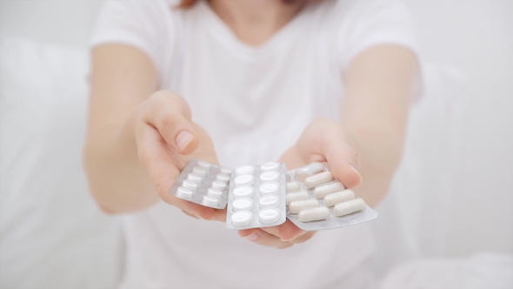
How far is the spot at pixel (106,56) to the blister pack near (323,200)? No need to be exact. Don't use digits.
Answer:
Twelve inches.
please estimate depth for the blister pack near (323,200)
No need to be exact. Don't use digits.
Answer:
Eighteen inches.
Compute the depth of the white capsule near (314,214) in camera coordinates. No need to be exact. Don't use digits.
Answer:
Seventeen inches.
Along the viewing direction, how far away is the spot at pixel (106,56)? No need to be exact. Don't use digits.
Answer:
Twenty-five inches.
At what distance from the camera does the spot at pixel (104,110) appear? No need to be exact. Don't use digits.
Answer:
Twenty-four inches.
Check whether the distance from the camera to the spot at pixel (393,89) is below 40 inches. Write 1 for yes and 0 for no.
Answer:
1
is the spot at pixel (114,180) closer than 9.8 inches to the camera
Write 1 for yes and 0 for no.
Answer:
0
